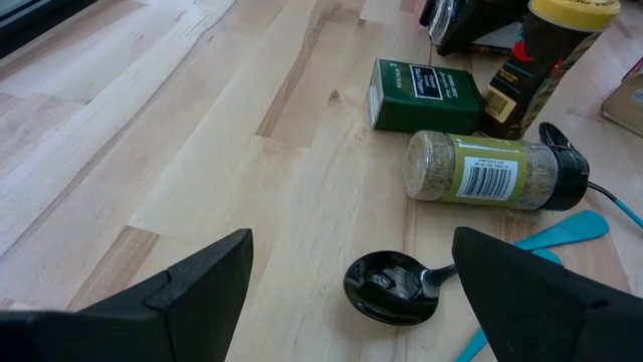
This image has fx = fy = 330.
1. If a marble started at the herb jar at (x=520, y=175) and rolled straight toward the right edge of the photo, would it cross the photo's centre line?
no
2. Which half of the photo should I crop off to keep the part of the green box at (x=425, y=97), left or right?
left
